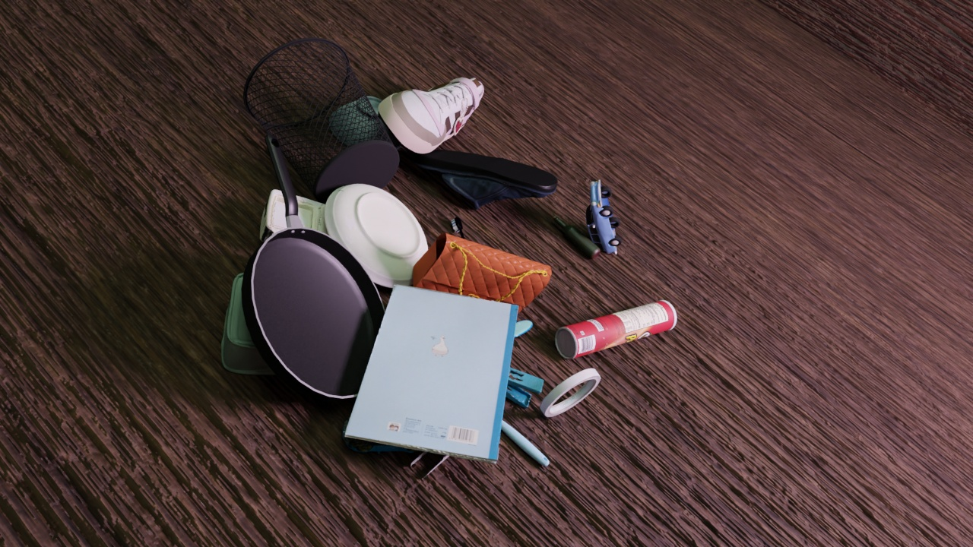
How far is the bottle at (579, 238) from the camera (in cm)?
123.7
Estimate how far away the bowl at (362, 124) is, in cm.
124.5
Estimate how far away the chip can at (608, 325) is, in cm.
109.6
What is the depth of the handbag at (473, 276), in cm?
100.8
